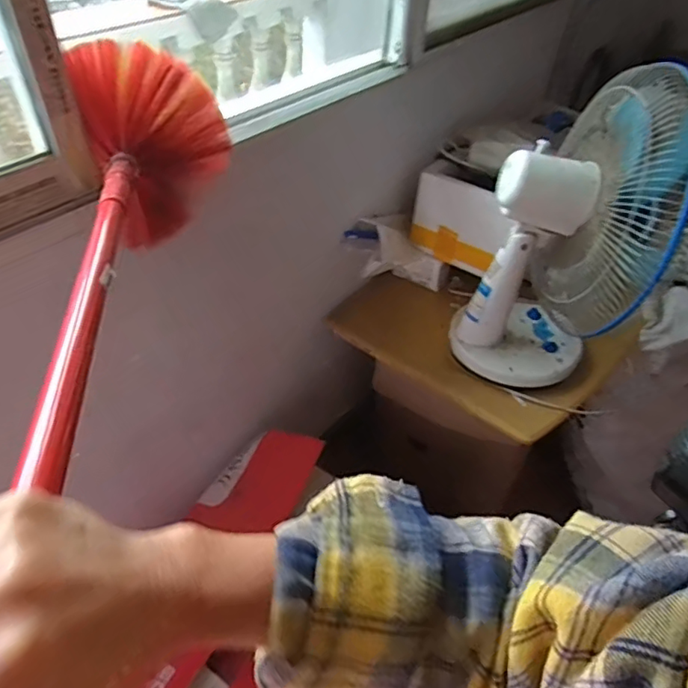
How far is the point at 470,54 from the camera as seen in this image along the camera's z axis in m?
1.39

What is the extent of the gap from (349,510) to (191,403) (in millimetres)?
1101

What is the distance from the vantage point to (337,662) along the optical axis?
26.0 cm

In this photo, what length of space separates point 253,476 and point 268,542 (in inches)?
35.03

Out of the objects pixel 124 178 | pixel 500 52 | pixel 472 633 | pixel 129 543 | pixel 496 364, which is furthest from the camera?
pixel 500 52

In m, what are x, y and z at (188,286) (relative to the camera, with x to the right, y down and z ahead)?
(-0.362, -0.135, 1.290)

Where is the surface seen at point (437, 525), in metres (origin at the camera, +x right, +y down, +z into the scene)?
(0.052, 0.100, 0.309)

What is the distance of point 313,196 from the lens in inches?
48.57

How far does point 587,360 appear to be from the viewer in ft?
3.69

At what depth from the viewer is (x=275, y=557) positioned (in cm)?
26.3

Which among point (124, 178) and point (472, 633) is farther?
point (124, 178)

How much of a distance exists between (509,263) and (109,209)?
2.261ft

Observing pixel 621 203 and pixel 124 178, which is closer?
pixel 124 178

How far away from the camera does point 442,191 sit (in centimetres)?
114.3

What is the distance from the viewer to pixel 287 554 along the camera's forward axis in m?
0.26

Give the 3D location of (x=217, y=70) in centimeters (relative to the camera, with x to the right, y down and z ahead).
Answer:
(-52.0, -112.3, 226.0)

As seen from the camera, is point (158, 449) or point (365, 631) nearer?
point (365, 631)

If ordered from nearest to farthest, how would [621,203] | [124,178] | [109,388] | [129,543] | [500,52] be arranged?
[129,543], [124,178], [621,203], [109,388], [500,52]

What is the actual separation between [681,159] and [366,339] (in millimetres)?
654

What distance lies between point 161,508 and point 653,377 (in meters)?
1.13

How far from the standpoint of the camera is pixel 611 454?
1436 millimetres

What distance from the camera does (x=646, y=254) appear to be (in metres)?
0.75

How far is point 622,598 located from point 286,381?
1.19 meters
